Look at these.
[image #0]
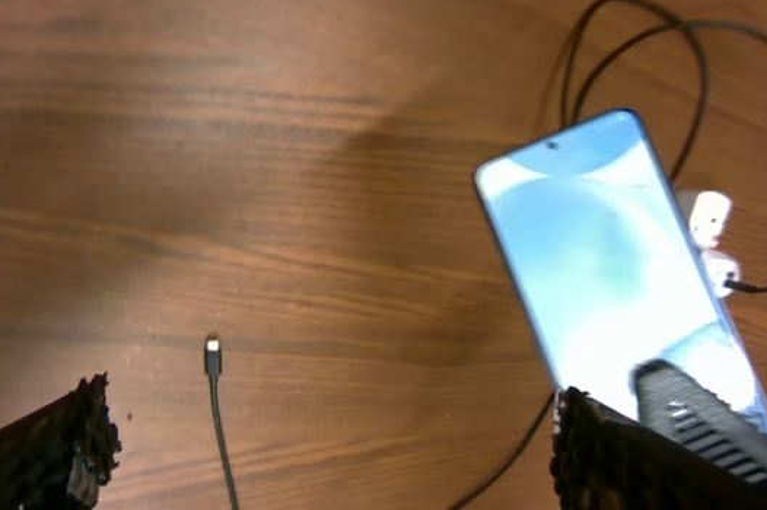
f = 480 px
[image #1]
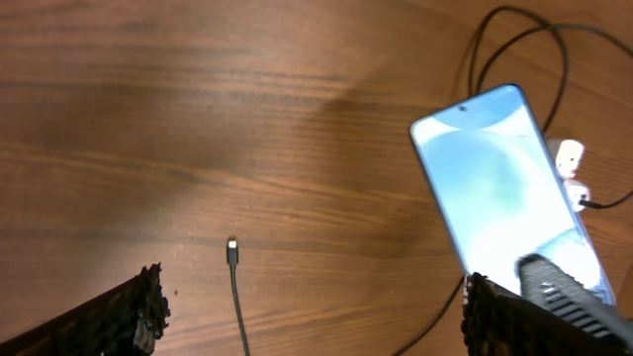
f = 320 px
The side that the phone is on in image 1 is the right.
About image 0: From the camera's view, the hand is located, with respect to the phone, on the left.
